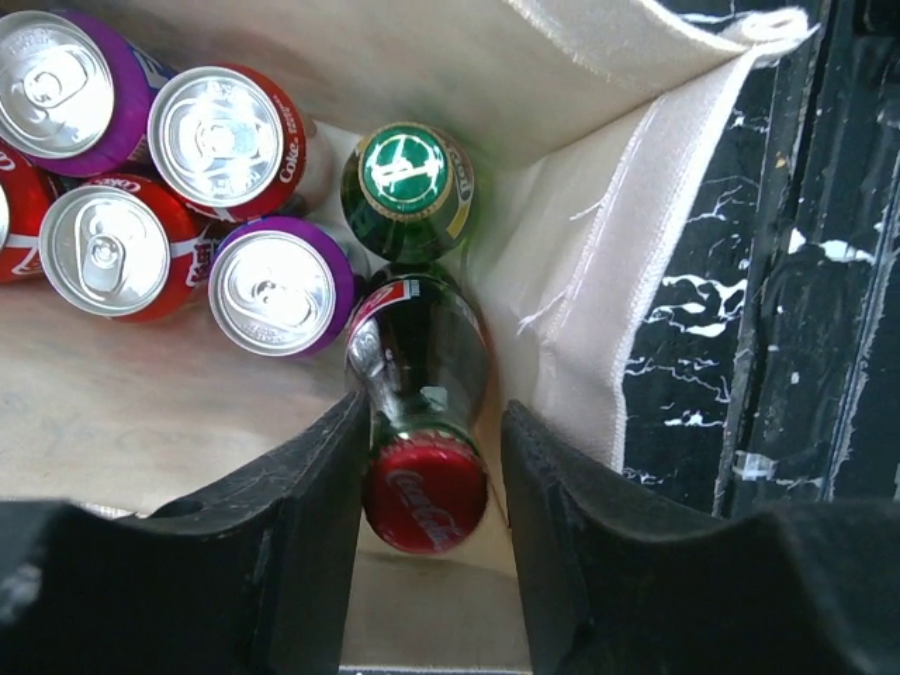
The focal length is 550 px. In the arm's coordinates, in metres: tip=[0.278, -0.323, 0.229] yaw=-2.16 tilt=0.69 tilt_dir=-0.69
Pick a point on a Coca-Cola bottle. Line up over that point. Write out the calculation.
Coca-Cola bottle: at (421, 352)
Going straight down, the gripper lands at: (433, 411)
Gap right in the image ≈ -0.002 m
Gap up in the image ≈ 0.014 m
Image right, in the arm's axes = (cos(yaw), sin(yaw)) = (cos(-2.16), sin(-2.16)) = (-0.556, -0.831)
Image up, in the arm's axes = (-sin(yaw), cos(yaw)) = (0.831, -0.556)
Move = gap right × image right + gap up × image up = -0.002 × (-0.556, -0.831) + 0.014 × (0.831, -0.556) = (0.013, -0.006) m
New position = tip + move = (0.278, -0.323) + (0.013, -0.006) = (0.291, -0.329) m
Distance to move = √(0.013² + (-0.006)²) = 0.014 m
Lined up before the move (within 0.02 m)? 0.014 < 0.02, so yes
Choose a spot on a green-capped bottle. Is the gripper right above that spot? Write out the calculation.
Green-capped bottle: at (409, 176)
Going straight down, the gripper lands at: (433, 411)
Gap right in the image ≈ -0.005 m
Gap up in the image ≈ 0.064 m
Image right, in the arm's axes = (cos(yaw), sin(yaw)) = (cos(-2.16), sin(-2.16)) = (-0.556, -0.831)
Image up, in the arm's axes = (-sin(yaw), cos(yaw)) = (0.831, -0.556)
Move = gap right × image right + gap up × image up = -0.005 × (-0.556, -0.831) + 0.064 × (0.831, -0.556) = (0.056, -0.031) m
New position = tip + move = (0.278, -0.323) + (0.056, -0.031) = (0.334, -0.354) m
Distance to move = √(0.056² + (-0.031)²) = 0.064 m
Lined up (within 0.02 m)? 0.064 ≥ 0.02, so no
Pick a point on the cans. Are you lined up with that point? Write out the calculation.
Cans: at (279, 288)
Going straight down, the gripper lands at: (433, 411)
Gap right in the image ≈ -0.060 m
Gap up in the image ≈ 0.025 m
Image right, in the arm's axes = (cos(yaw), sin(yaw)) = (cos(-2.16), sin(-2.16)) = (-0.556, -0.831)
Image up, in the arm's axes = (-sin(yaw), cos(yaw)) = (0.831, -0.556)
Move = gap right × image right + gap up × image up = -0.060 × (-0.556, -0.831) + 0.025 × (0.831, -0.556) = (0.054, 0.036) m
New position = tip + move = (0.278, -0.323) + (0.054, 0.036) = (0.332, -0.287) m
Distance to move = √(0.054² + 0.036²) = 0.065 m
Lined up (within 0.02 m)? 0.065 ≥ 0.02, so no
